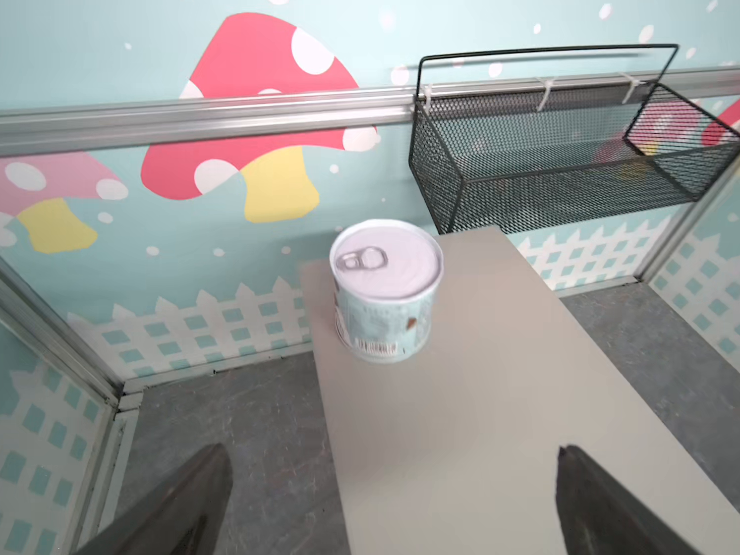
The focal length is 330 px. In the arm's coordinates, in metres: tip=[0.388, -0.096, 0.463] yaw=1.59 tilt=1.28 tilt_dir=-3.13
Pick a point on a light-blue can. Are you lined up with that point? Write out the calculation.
Light-blue can: at (385, 256)
Where the gripper would land if lowered vertically: (379, 549)
Gap right in the picture ≈ 0.001 m
Gap up in the picture ≈ 0.136 m
Picture right, in the arm's axes = (cos(yaw), sin(yaw)) = (cos(1.59), sin(1.59)) = (-0.019, 1.000)
Picture up, in the arm's axes = (-sin(yaw), cos(yaw)) = (-1.000, -0.019)
Move = gap right · picture right + gap up · picture up = 0.001 · (-0.019, 1.000) + 0.136 · (-1.000, -0.019) = (-0.136, -0.002) m
Target = tip + move = (0.388, -0.096) + (-0.136, -0.002) = (0.252, -0.098) m
Length of the move = √((-0.136)² + (-0.002)²) = 0.136 m
Lined up (within 0.02 m)? 0.136 ≥ 0.02, so no
